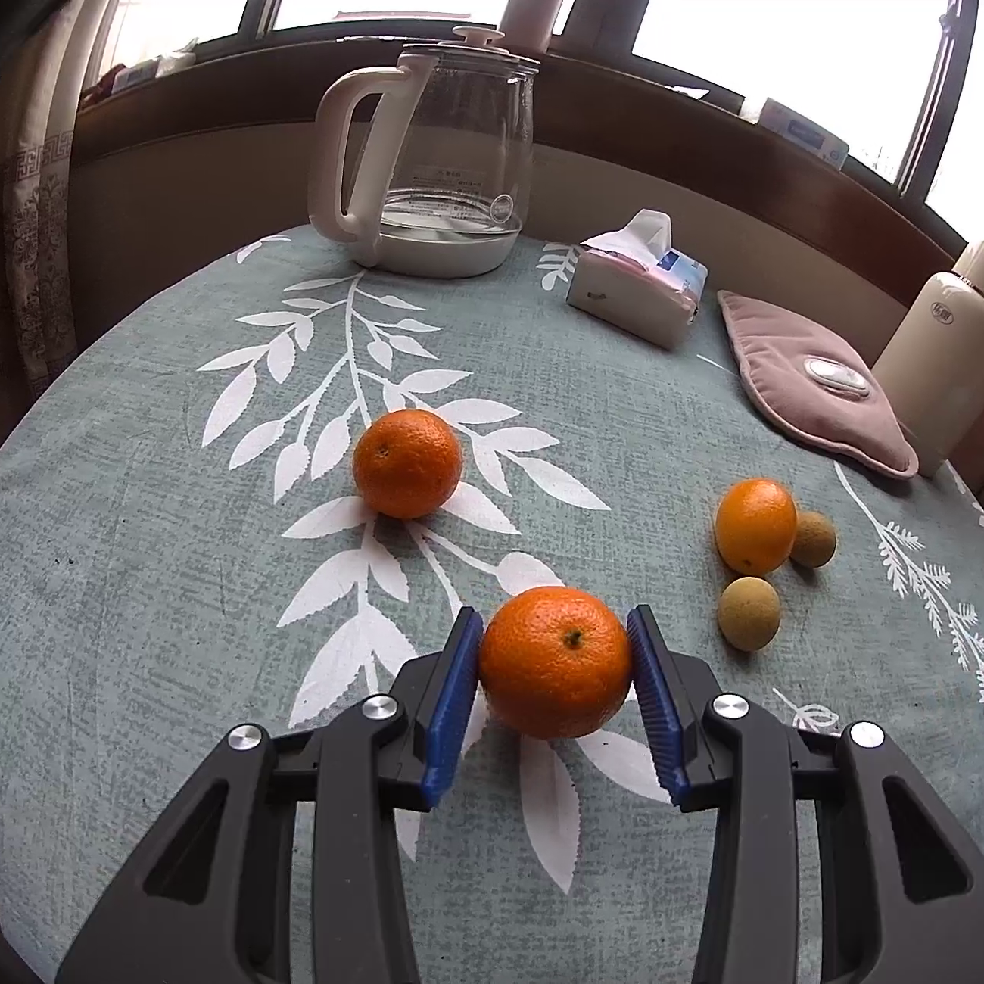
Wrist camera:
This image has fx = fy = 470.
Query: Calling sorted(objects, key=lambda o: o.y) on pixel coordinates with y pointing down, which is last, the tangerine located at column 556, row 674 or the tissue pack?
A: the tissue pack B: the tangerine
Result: B: the tangerine
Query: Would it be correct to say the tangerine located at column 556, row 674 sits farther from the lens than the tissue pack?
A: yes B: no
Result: B: no
